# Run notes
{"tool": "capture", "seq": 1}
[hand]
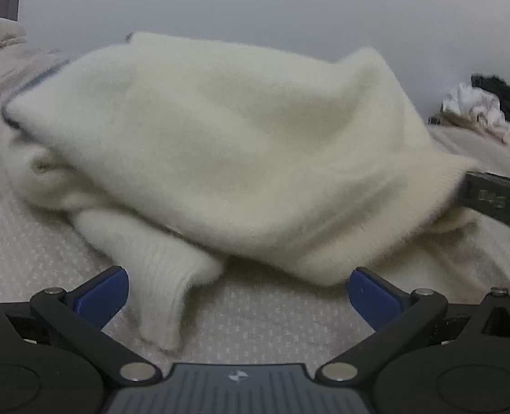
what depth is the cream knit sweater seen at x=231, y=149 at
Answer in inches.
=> Around 8.8 inches
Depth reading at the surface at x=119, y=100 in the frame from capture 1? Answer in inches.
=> Around 8.1 inches
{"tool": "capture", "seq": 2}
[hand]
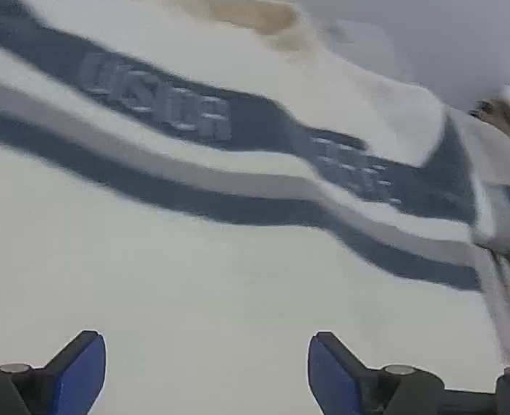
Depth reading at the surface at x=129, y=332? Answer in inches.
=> Around 12.0 inches
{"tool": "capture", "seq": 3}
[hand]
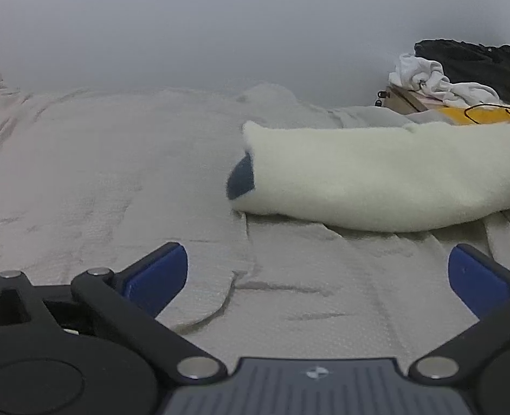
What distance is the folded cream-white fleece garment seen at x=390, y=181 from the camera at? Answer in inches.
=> Around 22.3 inches
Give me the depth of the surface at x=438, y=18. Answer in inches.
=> Around 49.8 inches
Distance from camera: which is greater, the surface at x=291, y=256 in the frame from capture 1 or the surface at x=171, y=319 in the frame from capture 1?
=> The surface at x=291, y=256 in the frame from capture 1
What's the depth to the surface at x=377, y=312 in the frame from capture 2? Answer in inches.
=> Around 16.9 inches
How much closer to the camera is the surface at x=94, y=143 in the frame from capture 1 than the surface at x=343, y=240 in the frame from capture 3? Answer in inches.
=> 14.0 inches
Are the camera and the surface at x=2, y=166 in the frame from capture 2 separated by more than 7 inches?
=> Yes
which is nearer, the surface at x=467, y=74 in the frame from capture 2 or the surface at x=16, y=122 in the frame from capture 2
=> The surface at x=16, y=122 in the frame from capture 2
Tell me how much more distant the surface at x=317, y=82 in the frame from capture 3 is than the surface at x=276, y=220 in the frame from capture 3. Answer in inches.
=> Around 33.8 inches
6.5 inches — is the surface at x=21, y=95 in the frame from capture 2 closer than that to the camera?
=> No
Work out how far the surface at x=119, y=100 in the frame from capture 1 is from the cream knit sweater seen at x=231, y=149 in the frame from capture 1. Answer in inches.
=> Around 3.3 inches
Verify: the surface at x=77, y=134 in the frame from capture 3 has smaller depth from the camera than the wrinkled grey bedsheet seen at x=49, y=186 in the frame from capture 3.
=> No
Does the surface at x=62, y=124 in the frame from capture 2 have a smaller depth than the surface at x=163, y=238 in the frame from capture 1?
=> No
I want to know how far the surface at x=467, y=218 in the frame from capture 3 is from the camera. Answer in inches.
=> Around 20.9 inches
